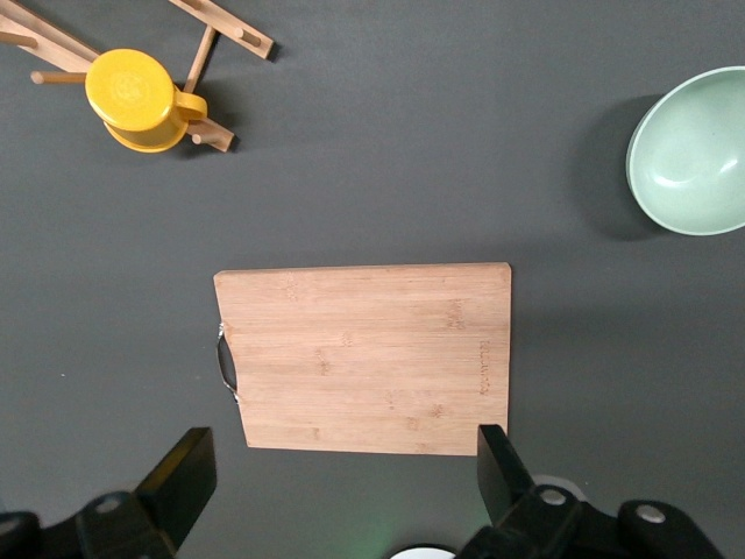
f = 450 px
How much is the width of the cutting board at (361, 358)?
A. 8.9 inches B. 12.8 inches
B.

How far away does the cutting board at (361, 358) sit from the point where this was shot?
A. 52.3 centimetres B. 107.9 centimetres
A.

